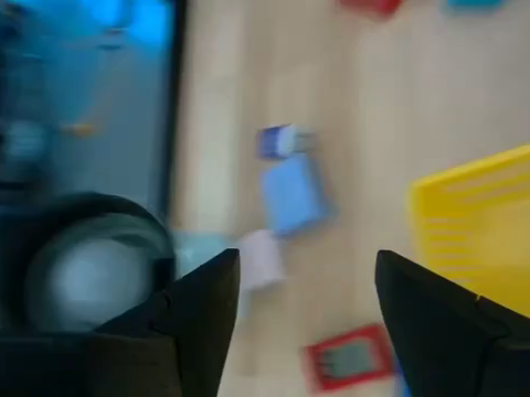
Suppose a fan blew on the yellow tray seen at x=519, y=213 from the side that faces the centre of the picture. Which way would it get pushed, right or left? Answer: right
Would taping a card over the right half of the image leave the yellow tray seen at x=519, y=213 mostly uncovered? Answer: no
